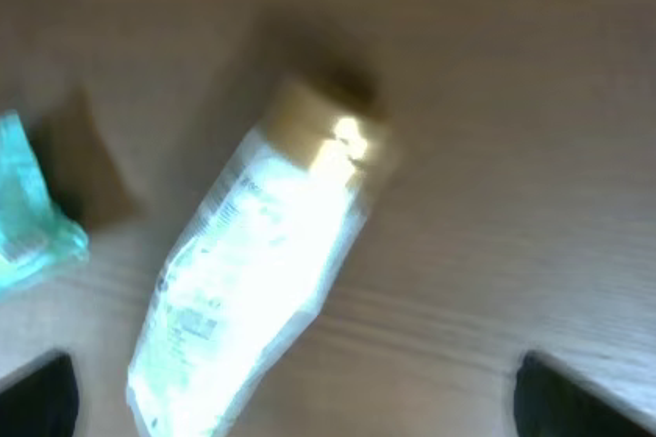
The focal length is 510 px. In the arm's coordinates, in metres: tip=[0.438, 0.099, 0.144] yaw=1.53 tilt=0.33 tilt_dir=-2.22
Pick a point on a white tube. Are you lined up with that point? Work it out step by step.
White tube: at (263, 275)
Where the gripper would land: (376, 198)
Offset right in the image ~ -0.040 m
Offset up in the image ~ -0.026 m
Image right, in the arm's axes = (cos(yaw), sin(yaw)) = (cos(1.53), sin(1.53)) = (0.041, 0.999)
Image up, in the arm's axes = (-sin(yaw), cos(yaw)) = (-0.999, 0.041)
Move = offset right * image right + offset up * image up = -0.040 * (0.041, 0.999) + (-0.026) * (-0.999, 0.041) = (0.024, -0.041) m
Goal = tip + move = (0.438, 0.099) + (0.024, -0.041) = (0.462, 0.058) m
Distance to move = sqrt(0.024**2 + (-0.041)**2) = 0.048 m
Lined up (within 0.02 m)? 0.048 >= 0.02, so no
